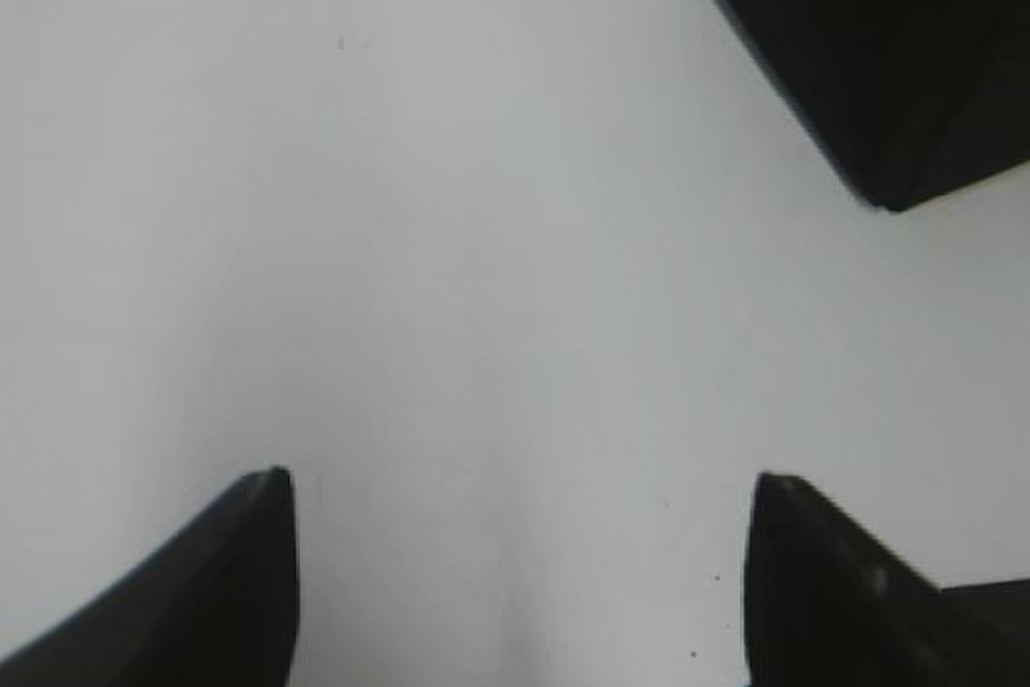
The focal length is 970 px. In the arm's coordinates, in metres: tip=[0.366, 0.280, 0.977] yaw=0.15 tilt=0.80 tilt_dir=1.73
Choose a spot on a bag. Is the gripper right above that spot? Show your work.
Bag: pixel (926, 12)
Spot straight below the gripper: (513, 663)
Gap right in the image: about 0.139 m
Gap up in the image: about 0.201 m
Image right, in the arm's axes = (cos(yaw), sin(yaw)) = (cos(0.15), sin(0.15)) = (0.989, 0.149)
Image up, in the arm's axes = (-sin(yaw), cos(yaw)) = (-0.149, 0.989)
Move = gap right * image right + gap up * image up = 0.139 * (0.989, 0.149) + 0.201 * (-0.149, 0.989) = (0.108, 0.220) m
New position = tip + move = (0.366, 0.280) + (0.108, 0.220) = (0.474, 0.500) m
Length of the move = sqrt(0.108^2 + 0.220^2) = 0.245 m
Lined up (within 0.02 m)? 0.245 >= 0.02, so no
